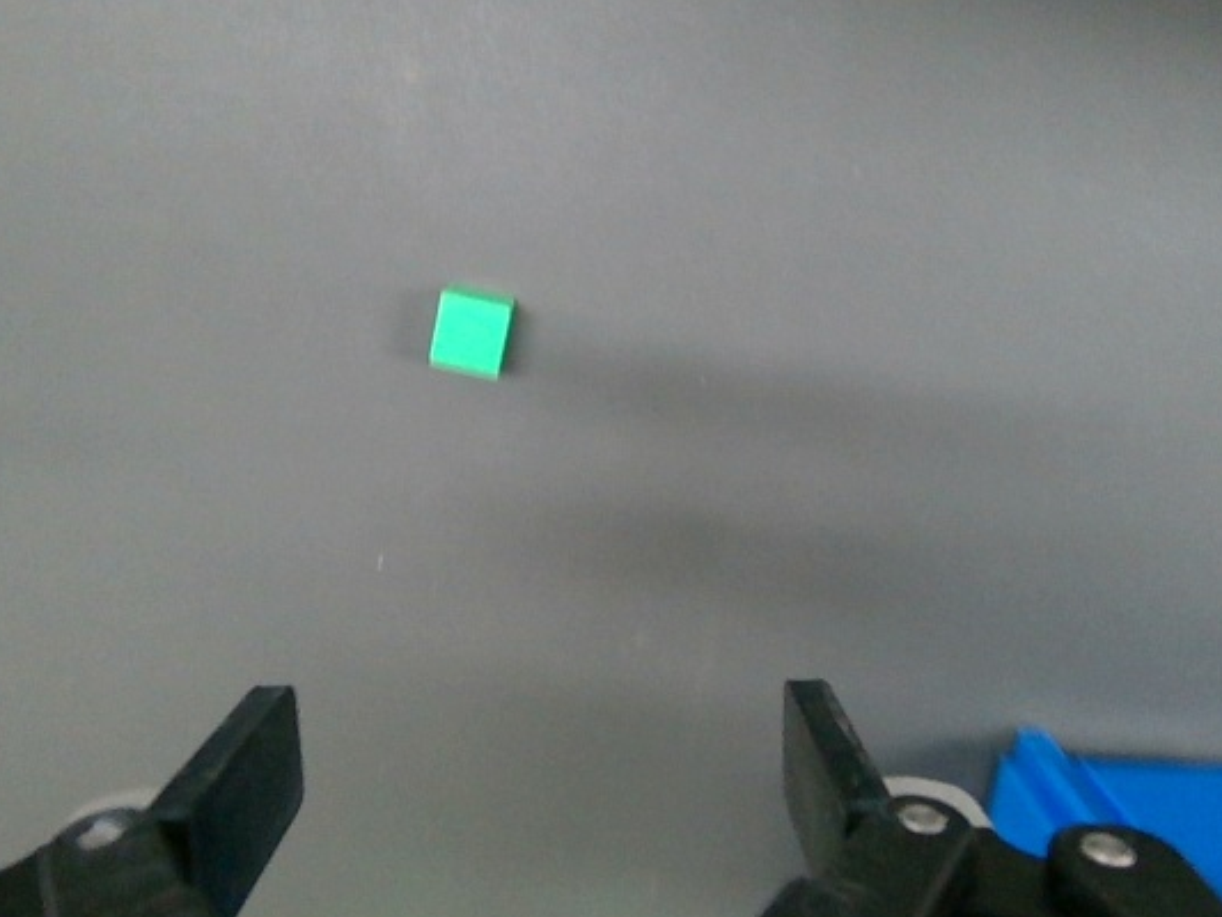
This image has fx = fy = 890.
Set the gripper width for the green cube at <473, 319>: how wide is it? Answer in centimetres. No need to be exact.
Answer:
4 cm.
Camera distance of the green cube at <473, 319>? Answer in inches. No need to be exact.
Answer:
18 in.
